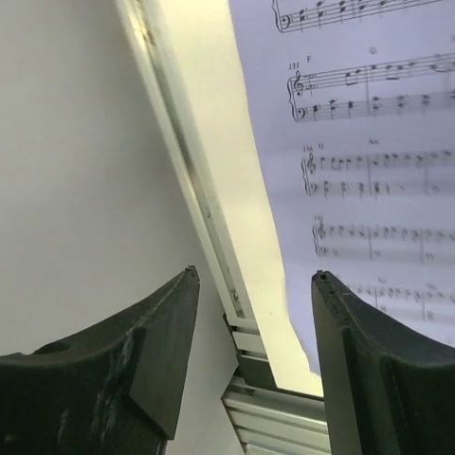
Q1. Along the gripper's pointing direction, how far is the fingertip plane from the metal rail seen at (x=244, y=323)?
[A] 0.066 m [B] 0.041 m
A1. [A]

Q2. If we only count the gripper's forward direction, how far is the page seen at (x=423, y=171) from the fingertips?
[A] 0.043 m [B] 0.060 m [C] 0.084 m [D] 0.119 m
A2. [B]

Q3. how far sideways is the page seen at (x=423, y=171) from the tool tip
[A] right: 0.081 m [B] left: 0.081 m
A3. [A]

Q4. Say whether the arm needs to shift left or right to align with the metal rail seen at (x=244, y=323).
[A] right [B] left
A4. [B]

